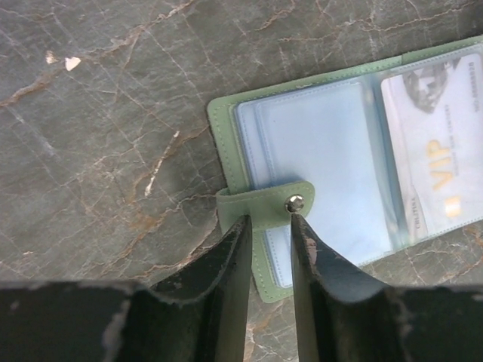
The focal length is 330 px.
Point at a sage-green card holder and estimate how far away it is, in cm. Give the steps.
Position in the image: (374, 137)
Opposite edges: (350, 68), (394, 251)
Span in pixels = sqrt((394 - 350)**2 + (251 - 68)**2) = 188 px
True span ~ 9.8 cm
Depth = focal length * true span / span in pixels = 330 * 9.8 / 188 = 17.2 cm
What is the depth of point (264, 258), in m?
0.162
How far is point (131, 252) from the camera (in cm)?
14.9
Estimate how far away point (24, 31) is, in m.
0.126
